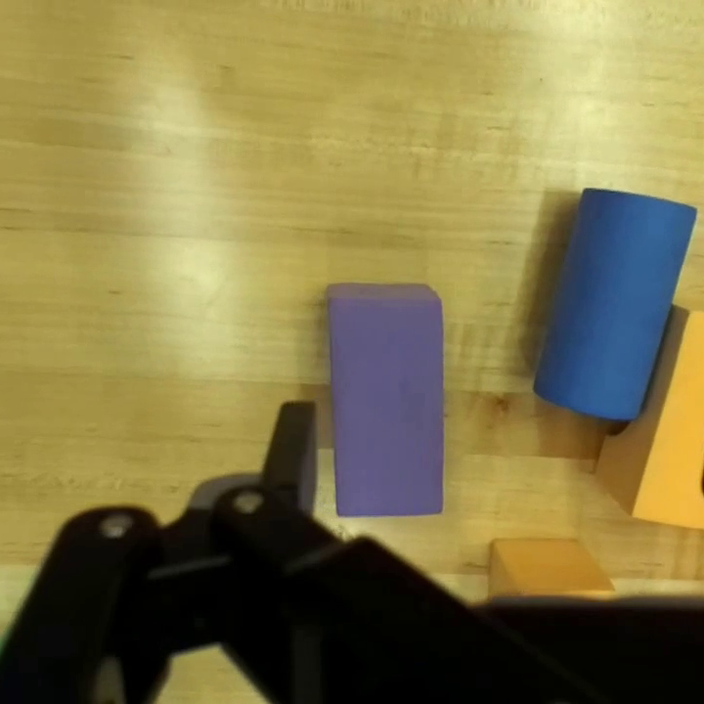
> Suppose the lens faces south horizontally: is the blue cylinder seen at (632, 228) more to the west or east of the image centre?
West.
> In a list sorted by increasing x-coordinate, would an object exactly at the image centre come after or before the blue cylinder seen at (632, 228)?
Before.
